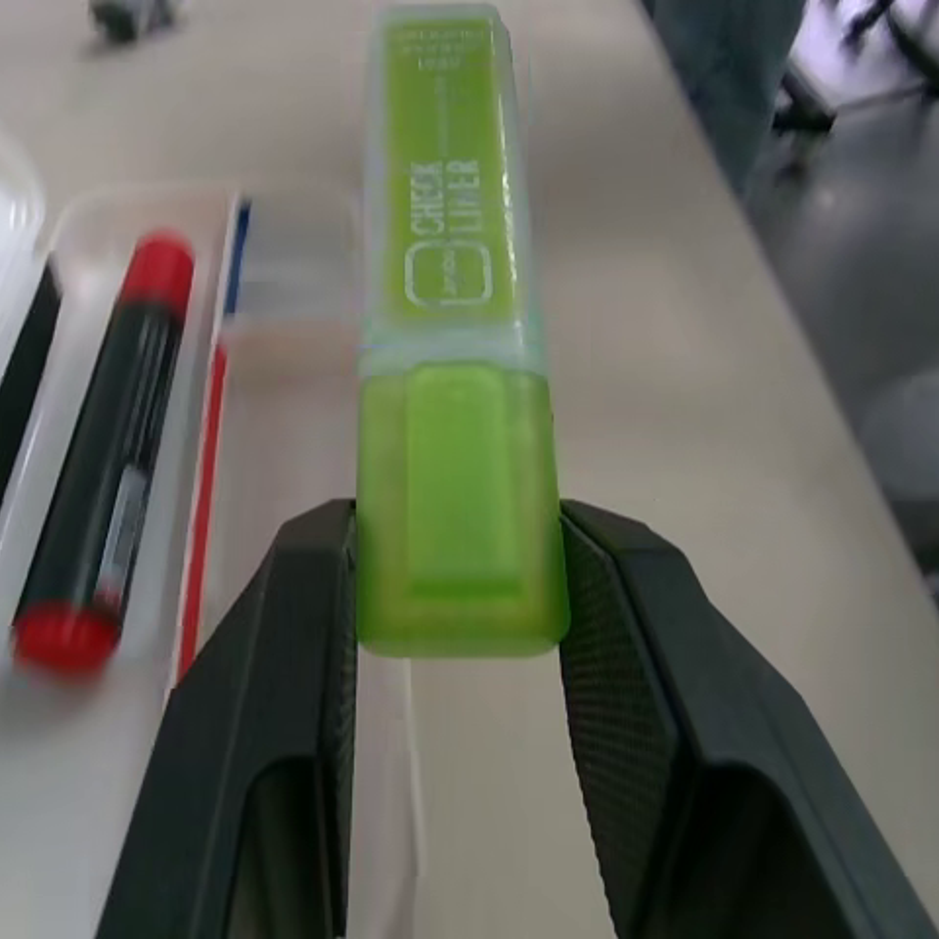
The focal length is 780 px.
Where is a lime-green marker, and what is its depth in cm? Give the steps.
Position in the image: (452, 353)
Edges: (362, 330), (540, 330)
Size in the image = 540 - 362 = 178 px
Real size ≈ 2.4 cm
Distance = focal length · real size / size in the image = 780 · 2.4 / 178 = 10.5 cm
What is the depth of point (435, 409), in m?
0.10
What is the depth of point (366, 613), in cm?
8.8
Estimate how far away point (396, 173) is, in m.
0.11
